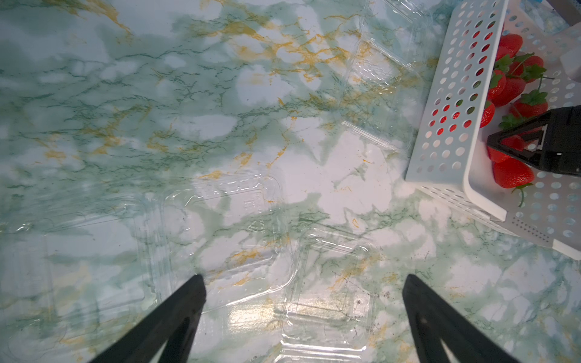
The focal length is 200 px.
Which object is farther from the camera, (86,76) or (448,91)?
(448,91)

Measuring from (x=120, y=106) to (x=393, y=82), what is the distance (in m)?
0.30

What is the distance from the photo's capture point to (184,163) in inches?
7.65

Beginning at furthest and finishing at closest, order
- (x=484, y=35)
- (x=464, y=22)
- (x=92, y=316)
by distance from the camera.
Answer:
(x=464, y=22)
(x=484, y=35)
(x=92, y=316)

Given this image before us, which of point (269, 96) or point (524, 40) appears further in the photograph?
point (524, 40)

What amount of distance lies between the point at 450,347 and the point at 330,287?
179 mm

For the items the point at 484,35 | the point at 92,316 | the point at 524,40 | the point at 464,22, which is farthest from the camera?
the point at 524,40

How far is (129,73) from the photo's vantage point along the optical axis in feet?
0.61

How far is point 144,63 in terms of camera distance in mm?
189

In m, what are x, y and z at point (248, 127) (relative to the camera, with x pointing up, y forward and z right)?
(0.043, 0.213, -0.054)

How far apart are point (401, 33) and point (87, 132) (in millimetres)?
367

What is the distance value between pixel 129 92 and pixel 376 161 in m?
0.27

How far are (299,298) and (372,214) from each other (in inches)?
4.89

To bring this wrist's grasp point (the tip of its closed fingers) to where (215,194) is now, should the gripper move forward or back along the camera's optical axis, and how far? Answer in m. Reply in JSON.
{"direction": "forward", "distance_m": 0.105}

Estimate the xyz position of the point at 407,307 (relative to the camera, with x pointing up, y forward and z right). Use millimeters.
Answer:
(-58, 93, 49)

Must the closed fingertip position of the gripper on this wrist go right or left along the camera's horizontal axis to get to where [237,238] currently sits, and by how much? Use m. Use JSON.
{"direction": "left", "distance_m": 0.063}

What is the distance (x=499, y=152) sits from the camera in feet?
0.99

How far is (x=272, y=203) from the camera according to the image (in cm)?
21.6

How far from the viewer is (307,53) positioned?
0.24 metres

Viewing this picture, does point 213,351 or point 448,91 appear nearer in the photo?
point 213,351

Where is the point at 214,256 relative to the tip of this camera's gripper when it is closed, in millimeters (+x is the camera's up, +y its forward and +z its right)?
(-28, 103, -84)

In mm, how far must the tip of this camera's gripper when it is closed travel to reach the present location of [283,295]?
141

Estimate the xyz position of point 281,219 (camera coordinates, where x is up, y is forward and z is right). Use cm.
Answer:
(-4.8, 21.8, -1.9)

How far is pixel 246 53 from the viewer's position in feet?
0.71

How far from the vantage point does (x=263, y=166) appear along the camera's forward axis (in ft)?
0.71

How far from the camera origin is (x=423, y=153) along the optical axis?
0.821 feet

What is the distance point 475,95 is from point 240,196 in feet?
0.88
